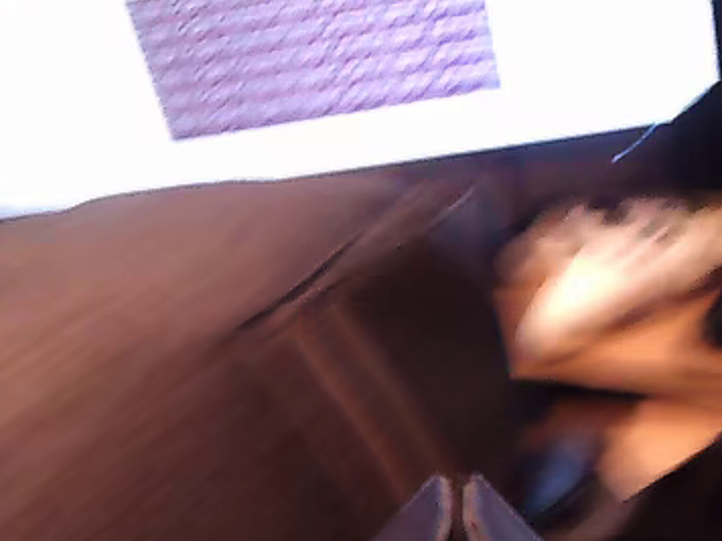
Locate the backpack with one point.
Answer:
(23, 428)

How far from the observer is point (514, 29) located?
56.1cm

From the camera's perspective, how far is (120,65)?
0.66m

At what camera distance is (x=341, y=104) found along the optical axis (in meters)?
0.62

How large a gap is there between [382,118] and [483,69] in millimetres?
76

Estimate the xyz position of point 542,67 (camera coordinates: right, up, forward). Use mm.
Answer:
(112, 125, 565)

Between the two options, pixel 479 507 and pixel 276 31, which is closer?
pixel 479 507

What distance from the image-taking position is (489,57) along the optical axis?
1.879 ft

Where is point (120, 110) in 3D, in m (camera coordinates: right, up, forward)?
(-0.167, 0.112, 0.670)

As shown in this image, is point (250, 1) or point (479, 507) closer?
point (479, 507)

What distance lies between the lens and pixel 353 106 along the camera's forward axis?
24.20 inches

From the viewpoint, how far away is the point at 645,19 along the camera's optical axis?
535mm

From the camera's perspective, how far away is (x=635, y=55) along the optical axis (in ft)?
1.79

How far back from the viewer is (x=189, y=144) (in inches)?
26.16

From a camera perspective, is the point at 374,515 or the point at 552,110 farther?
the point at 552,110

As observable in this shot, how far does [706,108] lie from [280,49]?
27.5 centimetres

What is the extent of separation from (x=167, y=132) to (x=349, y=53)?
15.1 centimetres

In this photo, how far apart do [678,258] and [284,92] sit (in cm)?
28.0
